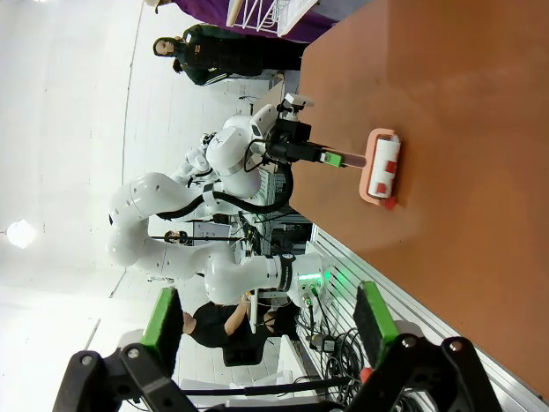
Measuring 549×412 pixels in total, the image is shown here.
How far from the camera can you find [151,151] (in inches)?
162.36

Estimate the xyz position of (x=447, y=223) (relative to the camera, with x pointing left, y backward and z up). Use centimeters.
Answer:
(-25.9, -42.9, -2.5)

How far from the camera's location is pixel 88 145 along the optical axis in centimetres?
386.1

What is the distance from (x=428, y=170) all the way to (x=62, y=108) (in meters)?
4.712

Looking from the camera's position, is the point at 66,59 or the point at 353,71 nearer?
the point at 353,71

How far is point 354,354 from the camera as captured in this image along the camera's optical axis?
0.797 metres

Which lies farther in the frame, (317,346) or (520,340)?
(317,346)

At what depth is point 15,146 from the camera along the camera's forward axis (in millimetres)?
3521

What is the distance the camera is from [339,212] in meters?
0.821

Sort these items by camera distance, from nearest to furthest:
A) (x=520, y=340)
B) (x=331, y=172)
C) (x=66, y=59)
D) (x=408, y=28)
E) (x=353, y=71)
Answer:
(x=520, y=340)
(x=408, y=28)
(x=353, y=71)
(x=331, y=172)
(x=66, y=59)

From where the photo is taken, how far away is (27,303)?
10.029ft

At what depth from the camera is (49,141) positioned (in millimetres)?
3683

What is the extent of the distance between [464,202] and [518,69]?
0.201m

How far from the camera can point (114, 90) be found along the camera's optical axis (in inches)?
149.87

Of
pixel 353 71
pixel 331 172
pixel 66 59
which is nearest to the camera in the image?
pixel 353 71

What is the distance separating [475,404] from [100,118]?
15.320ft

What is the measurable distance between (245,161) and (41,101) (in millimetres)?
4501

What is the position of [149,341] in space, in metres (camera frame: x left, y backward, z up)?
(0.049, -0.111, -0.053)

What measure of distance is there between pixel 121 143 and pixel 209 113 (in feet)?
4.254

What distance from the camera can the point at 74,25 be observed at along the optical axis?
133.97 inches

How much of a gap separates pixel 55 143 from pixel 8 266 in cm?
209.4

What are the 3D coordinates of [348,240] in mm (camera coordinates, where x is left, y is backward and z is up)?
(-180, -758, -83)

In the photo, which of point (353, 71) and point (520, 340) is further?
point (353, 71)
